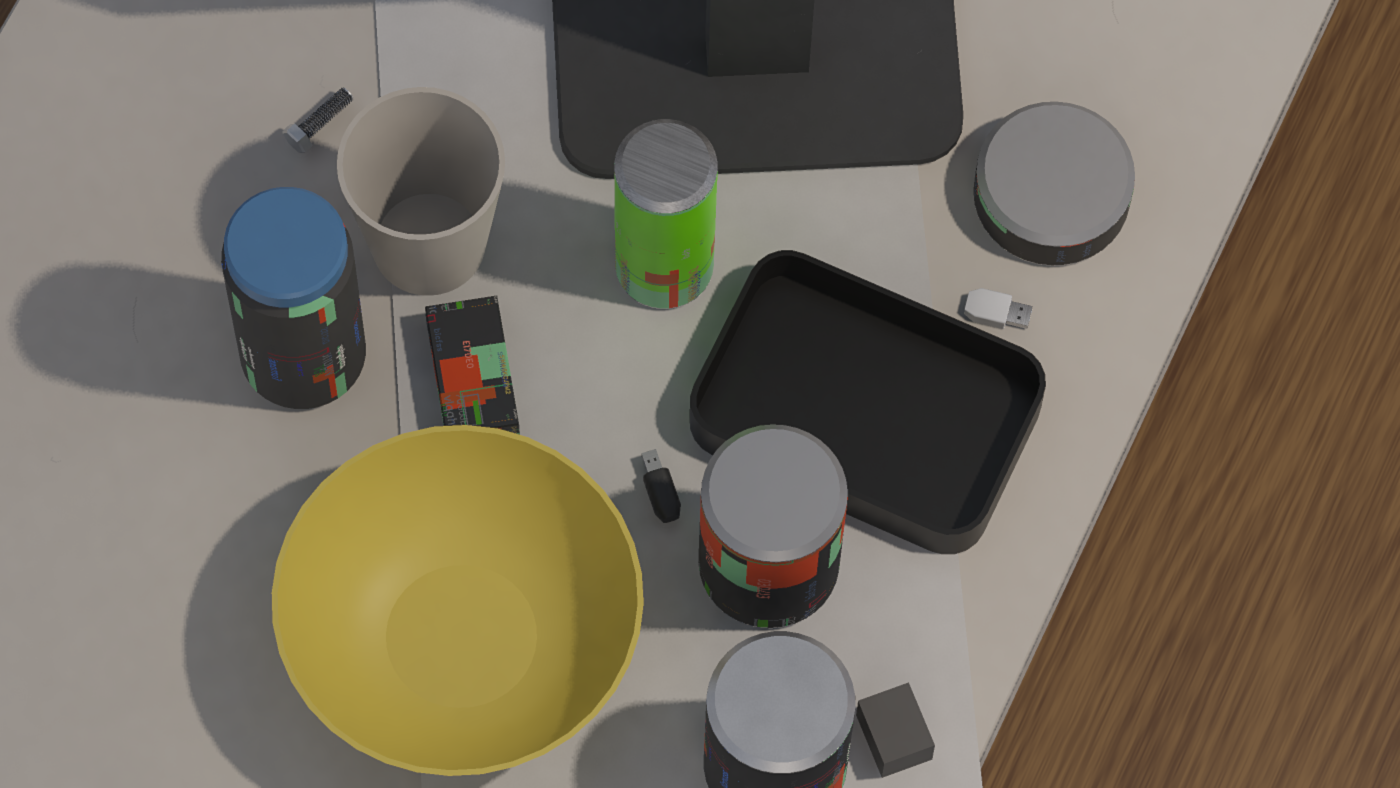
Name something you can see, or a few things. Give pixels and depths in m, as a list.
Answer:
- tray (874,395): 2.575 m
- bolt (316,121): 2.624 m

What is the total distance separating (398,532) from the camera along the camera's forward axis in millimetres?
2529

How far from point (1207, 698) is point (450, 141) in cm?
87.2

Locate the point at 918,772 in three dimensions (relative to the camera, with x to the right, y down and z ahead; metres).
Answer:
(0.113, 0.195, 2.500)

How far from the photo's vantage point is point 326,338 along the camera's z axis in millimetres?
2490

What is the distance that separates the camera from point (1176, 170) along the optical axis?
2632 millimetres

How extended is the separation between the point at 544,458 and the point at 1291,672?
34.62 inches

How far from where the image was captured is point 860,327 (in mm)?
2590

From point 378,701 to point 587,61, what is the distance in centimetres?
38.2

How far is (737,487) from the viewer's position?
8.005ft

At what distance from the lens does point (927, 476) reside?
2558 millimetres

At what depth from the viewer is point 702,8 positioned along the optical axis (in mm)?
2652

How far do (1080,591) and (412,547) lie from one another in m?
0.820

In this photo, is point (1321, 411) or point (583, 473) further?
point (1321, 411)

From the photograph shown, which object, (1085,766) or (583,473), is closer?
(583,473)

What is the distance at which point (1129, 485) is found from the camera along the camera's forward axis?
128.88 inches

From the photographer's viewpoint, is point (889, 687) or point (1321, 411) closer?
point (889, 687)

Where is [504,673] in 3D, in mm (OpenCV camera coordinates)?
(-101, 145, 2513)
